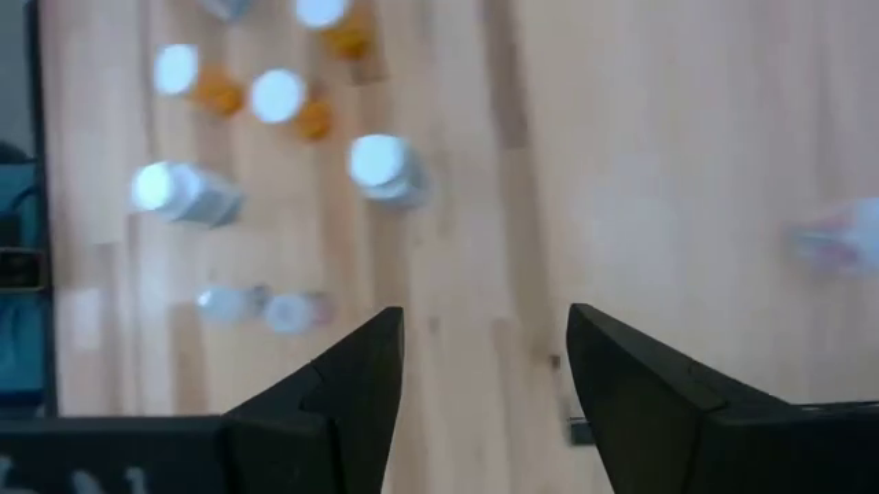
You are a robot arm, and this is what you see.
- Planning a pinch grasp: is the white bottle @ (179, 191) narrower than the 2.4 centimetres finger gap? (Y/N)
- N
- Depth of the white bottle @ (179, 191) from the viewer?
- 36.6 centimetres
